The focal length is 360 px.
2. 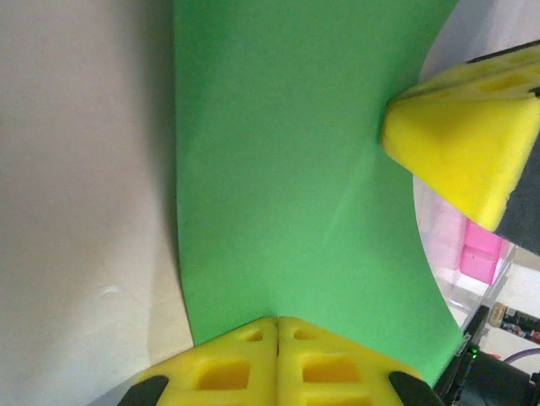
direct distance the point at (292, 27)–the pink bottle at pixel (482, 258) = 9.3 in
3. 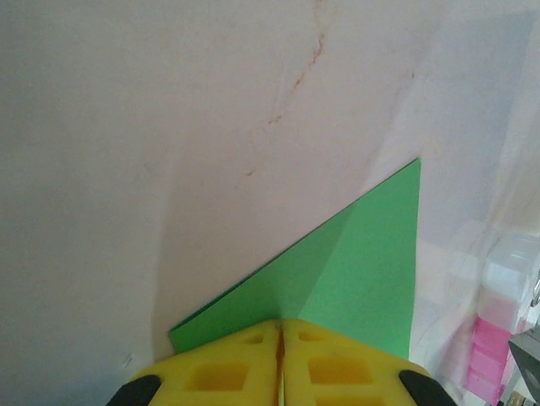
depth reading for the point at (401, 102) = 4.1 in
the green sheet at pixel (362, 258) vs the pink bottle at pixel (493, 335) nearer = the green sheet
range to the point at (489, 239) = 8.6 in
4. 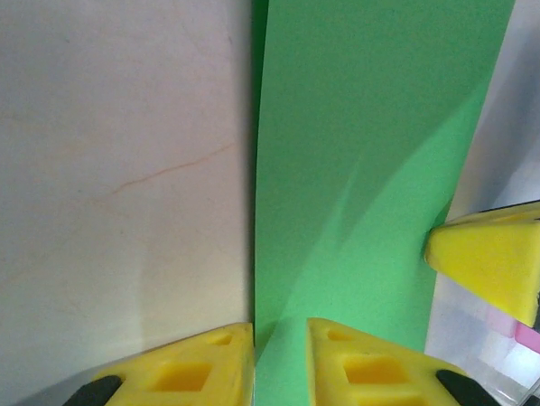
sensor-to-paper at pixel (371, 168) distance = 4.1 in
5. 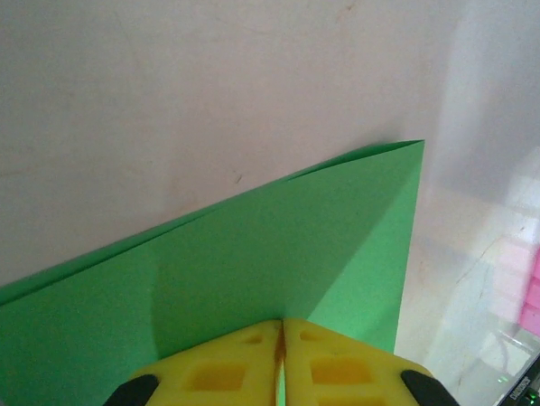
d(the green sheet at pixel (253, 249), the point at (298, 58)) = 1.5 in
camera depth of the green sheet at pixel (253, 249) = 2.9 in
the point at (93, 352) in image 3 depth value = 2.3 in
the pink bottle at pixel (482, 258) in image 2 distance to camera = 9.5 in
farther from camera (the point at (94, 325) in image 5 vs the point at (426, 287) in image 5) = the point at (426, 287) in image 5
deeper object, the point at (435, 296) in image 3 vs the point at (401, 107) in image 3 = the point at (435, 296) in image 3
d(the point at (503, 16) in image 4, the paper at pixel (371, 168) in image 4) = 3.2 in
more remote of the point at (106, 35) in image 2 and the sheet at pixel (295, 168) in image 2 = the sheet at pixel (295, 168) in image 2
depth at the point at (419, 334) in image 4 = 6.3 in
